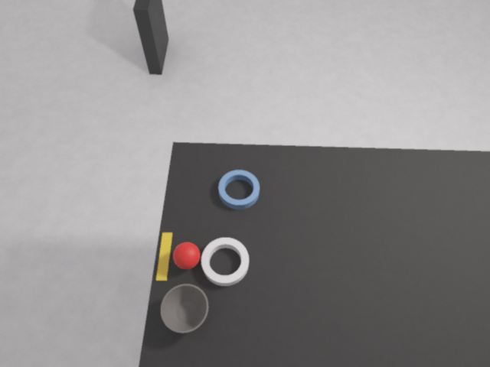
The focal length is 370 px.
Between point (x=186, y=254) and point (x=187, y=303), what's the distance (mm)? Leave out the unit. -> 109
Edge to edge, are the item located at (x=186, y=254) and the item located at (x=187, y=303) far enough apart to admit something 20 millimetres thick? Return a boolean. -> True
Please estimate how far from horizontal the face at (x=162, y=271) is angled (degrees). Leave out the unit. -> 1
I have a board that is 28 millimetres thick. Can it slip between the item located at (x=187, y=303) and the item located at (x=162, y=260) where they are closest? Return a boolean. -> True
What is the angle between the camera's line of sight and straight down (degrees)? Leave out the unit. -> 32
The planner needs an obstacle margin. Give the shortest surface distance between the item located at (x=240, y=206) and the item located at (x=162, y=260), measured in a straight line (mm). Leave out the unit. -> 150
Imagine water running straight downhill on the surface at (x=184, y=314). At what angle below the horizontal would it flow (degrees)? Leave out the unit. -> 0
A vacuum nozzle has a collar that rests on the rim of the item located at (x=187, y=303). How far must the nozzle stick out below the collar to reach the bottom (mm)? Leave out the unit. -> 43
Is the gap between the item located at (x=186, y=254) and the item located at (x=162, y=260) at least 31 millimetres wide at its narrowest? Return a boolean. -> False
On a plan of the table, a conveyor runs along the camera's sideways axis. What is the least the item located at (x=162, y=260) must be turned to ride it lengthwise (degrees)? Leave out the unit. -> 89
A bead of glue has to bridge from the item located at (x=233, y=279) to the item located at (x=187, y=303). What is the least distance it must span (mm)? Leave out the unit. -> 41
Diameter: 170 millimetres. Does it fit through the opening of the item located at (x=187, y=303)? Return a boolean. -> False
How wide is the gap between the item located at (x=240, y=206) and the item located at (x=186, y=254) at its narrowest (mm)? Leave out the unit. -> 140
